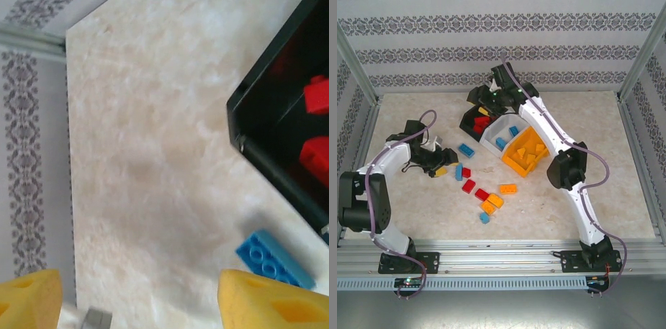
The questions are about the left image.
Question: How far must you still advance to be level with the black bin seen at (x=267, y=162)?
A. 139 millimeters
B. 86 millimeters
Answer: A

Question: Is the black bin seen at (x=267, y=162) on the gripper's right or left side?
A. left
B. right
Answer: B

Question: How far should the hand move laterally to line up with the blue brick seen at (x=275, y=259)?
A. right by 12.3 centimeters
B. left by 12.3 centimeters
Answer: A

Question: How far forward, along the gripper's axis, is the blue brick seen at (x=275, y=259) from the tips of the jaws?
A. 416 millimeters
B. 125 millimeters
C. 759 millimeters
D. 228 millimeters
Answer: B

